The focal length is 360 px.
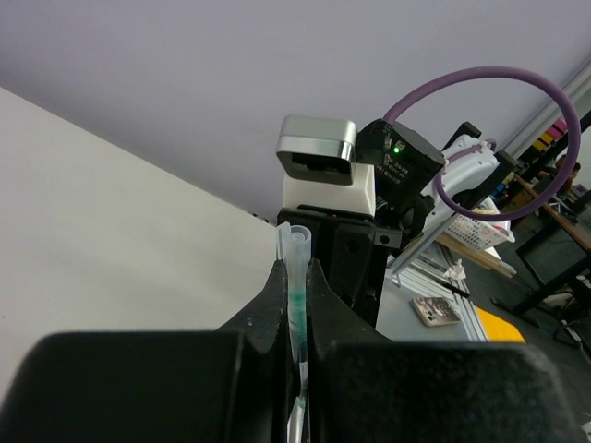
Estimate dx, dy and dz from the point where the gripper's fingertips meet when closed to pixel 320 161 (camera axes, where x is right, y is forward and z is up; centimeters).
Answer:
(1.3, 4.7, 5.2)

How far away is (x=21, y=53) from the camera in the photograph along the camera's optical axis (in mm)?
675

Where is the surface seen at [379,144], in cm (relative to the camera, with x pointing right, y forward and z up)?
(4.3, 19.8, 4.3)

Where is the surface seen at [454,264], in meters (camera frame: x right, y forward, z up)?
(0.478, 1.120, -0.129)

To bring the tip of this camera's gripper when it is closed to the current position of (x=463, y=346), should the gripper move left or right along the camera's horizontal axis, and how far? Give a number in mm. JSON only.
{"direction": "right", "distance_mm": 17}

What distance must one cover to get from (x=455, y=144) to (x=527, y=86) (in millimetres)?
314

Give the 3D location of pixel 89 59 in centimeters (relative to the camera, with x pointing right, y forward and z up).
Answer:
(-39.9, 67.5, 30.8)

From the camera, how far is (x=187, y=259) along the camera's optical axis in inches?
23.17

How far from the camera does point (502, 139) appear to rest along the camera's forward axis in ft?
2.383

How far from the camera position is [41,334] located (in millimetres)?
394

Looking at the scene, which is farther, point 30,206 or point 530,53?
point 530,53

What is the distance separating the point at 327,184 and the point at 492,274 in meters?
4.209

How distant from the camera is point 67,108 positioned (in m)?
0.728

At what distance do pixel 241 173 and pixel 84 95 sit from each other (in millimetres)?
343

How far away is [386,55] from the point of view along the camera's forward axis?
64.7 cm

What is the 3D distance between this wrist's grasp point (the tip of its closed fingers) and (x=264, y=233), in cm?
60.5

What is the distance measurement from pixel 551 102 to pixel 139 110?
0.791 m

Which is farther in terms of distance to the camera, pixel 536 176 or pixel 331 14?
pixel 536 176

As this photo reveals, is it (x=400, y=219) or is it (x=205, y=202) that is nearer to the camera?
(x=400, y=219)

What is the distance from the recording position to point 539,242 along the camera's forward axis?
4.259 metres

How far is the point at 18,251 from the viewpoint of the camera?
449 millimetres

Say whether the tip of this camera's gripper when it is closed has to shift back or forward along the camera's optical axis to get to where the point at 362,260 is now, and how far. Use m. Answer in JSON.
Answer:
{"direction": "forward", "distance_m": 0.059}

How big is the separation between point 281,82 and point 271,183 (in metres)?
0.216

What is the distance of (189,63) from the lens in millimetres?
670

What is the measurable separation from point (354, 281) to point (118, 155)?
62.9 centimetres

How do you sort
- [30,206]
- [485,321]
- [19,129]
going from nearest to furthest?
[30,206], [19,129], [485,321]

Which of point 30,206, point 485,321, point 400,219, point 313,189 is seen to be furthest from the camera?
point 485,321
